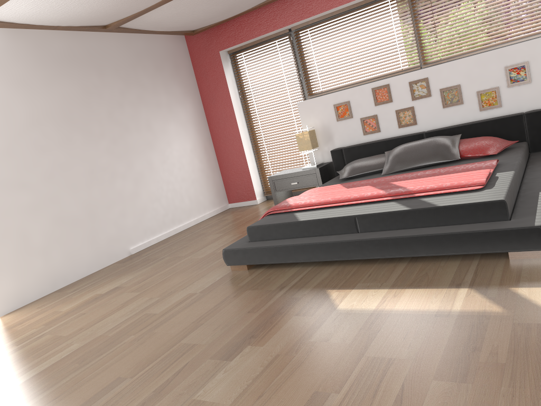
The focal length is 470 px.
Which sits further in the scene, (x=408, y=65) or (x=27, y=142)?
(x=408, y=65)

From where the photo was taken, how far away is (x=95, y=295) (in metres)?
3.94

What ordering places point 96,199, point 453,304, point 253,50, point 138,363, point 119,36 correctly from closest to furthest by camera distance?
point 453,304, point 138,363, point 96,199, point 119,36, point 253,50

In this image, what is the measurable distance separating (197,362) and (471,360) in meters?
1.25

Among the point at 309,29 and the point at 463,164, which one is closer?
the point at 463,164

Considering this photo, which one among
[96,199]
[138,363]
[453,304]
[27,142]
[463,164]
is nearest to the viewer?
[453,304]

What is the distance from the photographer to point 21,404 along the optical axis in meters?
2.32

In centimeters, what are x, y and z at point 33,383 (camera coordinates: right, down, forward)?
(-128, 97, 253)

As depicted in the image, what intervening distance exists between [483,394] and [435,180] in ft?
6.71

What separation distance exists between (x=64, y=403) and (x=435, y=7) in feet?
15.9

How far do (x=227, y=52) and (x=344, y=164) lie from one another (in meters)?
2.33

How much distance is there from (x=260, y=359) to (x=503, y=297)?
1.17 meters

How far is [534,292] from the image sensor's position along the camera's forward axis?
217cm

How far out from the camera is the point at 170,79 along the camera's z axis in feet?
19.9

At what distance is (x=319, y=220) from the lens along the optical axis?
331 centimetres

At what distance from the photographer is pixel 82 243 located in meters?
4.74

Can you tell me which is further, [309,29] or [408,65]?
[309,29]

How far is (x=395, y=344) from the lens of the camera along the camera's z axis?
2016 millimetres

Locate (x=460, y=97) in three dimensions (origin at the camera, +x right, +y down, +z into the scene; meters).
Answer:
(1.92, -1.07, 4.74)

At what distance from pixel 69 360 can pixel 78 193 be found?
2.42 m

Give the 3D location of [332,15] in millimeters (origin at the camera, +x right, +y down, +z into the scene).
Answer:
(721, -2181, 5441)

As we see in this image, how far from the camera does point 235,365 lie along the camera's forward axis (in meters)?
2.19

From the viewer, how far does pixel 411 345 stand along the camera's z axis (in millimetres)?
1980
